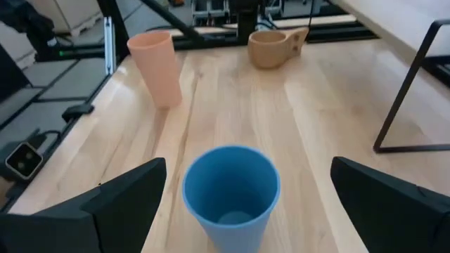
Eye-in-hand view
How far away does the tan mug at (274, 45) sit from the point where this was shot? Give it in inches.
Around 19.3 inches.
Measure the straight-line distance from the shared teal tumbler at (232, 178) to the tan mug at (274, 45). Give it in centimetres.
That's roughly 35.4 centimetres.
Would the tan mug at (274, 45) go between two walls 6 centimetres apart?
Nope
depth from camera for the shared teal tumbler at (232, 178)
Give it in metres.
Looks like 0.242 metres.
